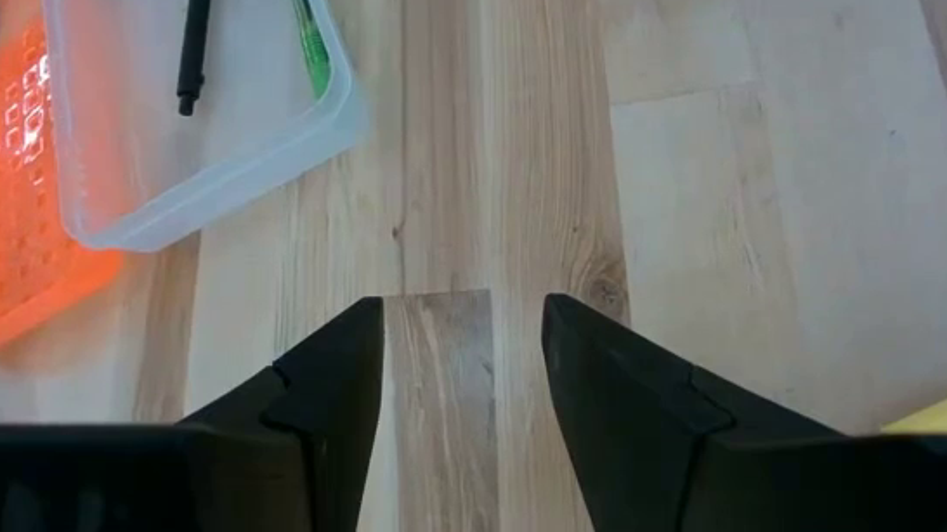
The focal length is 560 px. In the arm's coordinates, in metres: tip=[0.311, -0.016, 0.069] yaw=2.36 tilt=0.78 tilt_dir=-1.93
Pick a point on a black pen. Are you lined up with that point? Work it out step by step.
Black pen: at (196, 12)
Spot straight below the gripper: (542, 364)
Offset right in the picture ≈ -0.147 m
Offset up in the picture ≈ 0.170 m
Picture right, in the arm's axes = (cos(yaw), sin(yaw)) = (cos(2.36), sin(2.36)) = (-0.710, 0.704)
Picture up, in the arm's axes = (-sin(yaw), cos(yaw)) = (-0.704, -0.710)
Move = offset right * picture right + offset up * picture up = -0.147 * (-0.710, 0.704) + 0.170 * (-0.704, -0.710) = (-0.015, -0.224) m
Target = tip + move = (0.311, -0.016) + (-0.015, -0.224) = (0.296, -0.240) m
Length of the move = sqrt((-0.015)^2 + (-0.224)^2) = 0.225 m
Lined up (within 0.02 m)? 0.225 >= 0.02, so no
